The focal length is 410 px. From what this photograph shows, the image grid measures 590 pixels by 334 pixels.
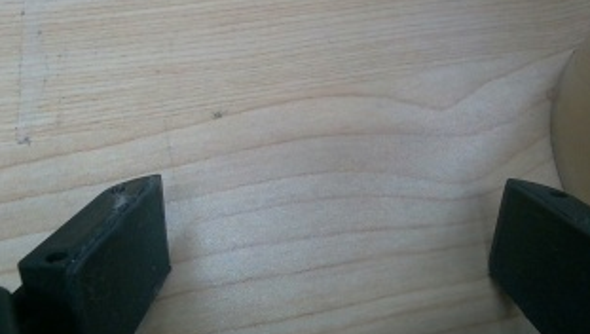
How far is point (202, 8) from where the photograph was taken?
143 mm

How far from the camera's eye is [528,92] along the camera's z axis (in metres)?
0.13

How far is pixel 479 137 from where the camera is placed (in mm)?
119

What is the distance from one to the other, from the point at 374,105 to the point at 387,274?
0.05 m

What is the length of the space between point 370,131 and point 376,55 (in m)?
0.03

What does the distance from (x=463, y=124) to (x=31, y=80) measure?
132 millimetres

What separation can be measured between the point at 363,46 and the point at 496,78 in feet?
0.14

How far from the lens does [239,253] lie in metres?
0.10

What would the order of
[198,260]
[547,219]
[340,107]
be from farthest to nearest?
[340,107] → [198,260] → [547,219]

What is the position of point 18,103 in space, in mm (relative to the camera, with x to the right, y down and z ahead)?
(-83, -19, 123)

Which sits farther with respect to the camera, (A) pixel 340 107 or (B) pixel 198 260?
(A) pixel 340 107

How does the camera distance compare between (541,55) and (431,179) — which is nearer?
(431,179)

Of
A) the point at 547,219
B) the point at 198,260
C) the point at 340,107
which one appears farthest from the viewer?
the point at 340,107

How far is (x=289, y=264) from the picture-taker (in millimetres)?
100

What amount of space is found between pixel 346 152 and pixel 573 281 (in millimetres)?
62

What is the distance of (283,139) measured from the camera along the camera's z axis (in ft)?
0.39

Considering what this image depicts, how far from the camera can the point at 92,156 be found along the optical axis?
0.12 meters

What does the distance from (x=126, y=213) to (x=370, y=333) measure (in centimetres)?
5.9

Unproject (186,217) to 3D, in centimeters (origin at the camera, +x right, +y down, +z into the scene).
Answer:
(-2.8, 1.3, 10.6)

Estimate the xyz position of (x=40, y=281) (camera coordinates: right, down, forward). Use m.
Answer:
(-0.038, 0.017, 0.060)

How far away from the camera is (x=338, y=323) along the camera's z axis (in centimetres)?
9.3

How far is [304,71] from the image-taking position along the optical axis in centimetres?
13.0

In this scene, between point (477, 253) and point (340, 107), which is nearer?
point (477, 253)
